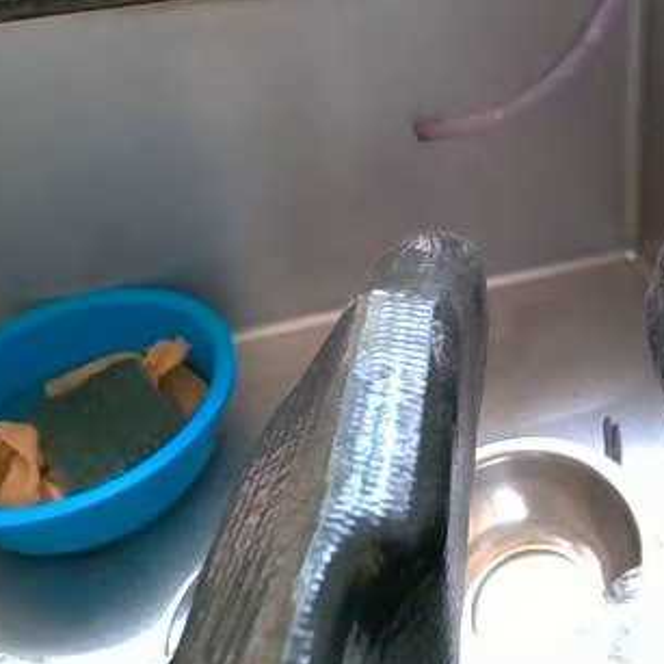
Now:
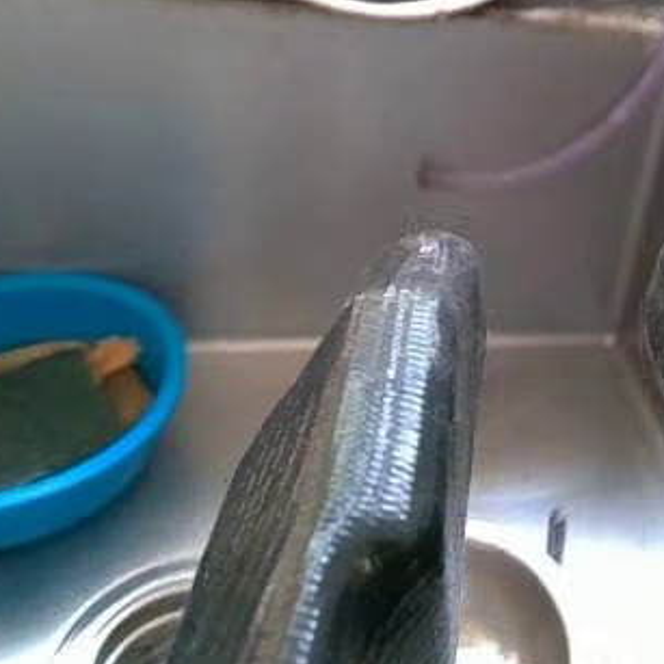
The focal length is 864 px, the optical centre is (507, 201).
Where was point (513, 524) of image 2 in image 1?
[569, 435]
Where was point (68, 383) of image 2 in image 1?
[128, 390]
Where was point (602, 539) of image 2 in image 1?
[656, 436]
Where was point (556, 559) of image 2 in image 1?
[616, 459]
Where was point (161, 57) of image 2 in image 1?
[147, 66]
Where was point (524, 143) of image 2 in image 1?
[509, 80]
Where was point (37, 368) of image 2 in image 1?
[98, 382]
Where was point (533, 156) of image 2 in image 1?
[520, 91]
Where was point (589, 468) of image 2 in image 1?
[633, 374]
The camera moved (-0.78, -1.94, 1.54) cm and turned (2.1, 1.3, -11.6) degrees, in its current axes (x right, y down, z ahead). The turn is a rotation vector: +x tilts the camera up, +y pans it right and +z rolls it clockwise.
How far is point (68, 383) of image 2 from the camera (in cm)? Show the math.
In image 1: (128, 390)
Lens distortion: small
Without the rotation = (128, 390) rotated by (-2.1, -1.3, 11.6) degrees = (68, 342)
Shift in y = 342 - 383 = -41 px
Pixels from centre = 342 - 201 = 141 px
Depth = (focal length * move down - pixels from centre * move ahead) / shift = (864 * (-1.94) - 141 * 1.54) / (-41) = (-1676.16 - 217.14) / (-41) = -1893.3 / (-41) = 46.2 cm
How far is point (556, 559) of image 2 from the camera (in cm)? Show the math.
In image 1: (616, 459)
Lens distortion: small
Without the rotation = (616, 459) rotated by (-2.1, -1.3, 11.6) degrees = (540, 508)
Shift in y = 508 - 559 = -51 px
Pixels from centre = 508 - 201 = 307 px
Depth = (focal length * move down - pixels from centre * move ahead) / shift = (864 * (-1.94) - 307 * 1.54) / (-51) = (-1676.16 - 472.78) / (-51) = -2148.94 / (-51) = 42.1 cm
